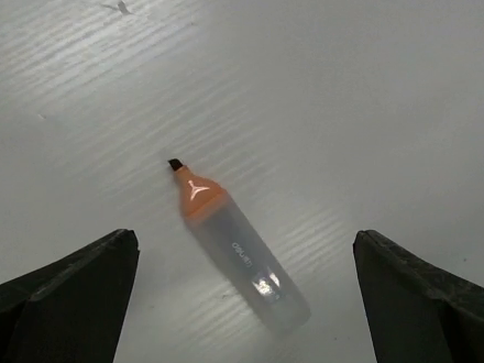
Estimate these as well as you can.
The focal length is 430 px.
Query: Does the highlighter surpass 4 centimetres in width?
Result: No.
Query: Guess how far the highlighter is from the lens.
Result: The camera is 19.9 centimetres from the highlighter.
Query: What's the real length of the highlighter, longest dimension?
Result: It's 10.1 centimetres long.
